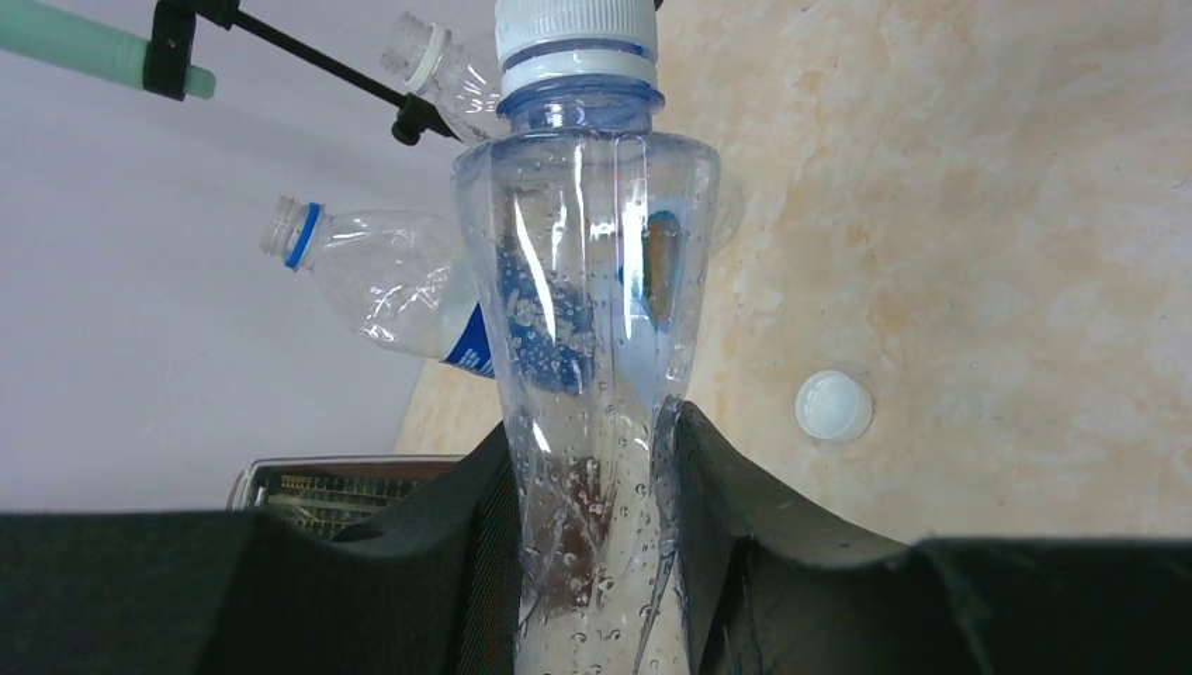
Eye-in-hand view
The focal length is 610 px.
Measure the width of the white cap at 834,404 from the image. Use m. Number only.
0.032
Give the depth of the bottle at 383,256 relative to the camera. Use m. Number only.
0.263
